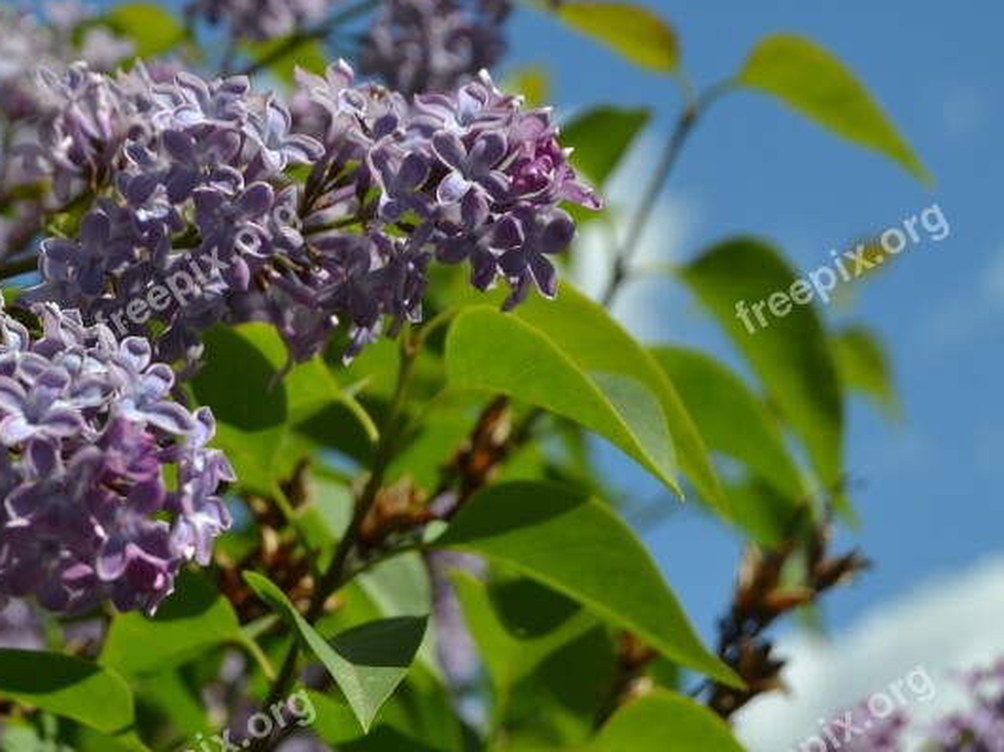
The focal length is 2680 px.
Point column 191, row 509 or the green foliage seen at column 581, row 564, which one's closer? point column 191, row 509
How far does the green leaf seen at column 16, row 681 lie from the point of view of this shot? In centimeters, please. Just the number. 47.0
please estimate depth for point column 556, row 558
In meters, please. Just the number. 0.489
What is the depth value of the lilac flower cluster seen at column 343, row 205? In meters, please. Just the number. 0.465
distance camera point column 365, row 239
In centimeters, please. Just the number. 45.9
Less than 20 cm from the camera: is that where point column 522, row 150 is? No
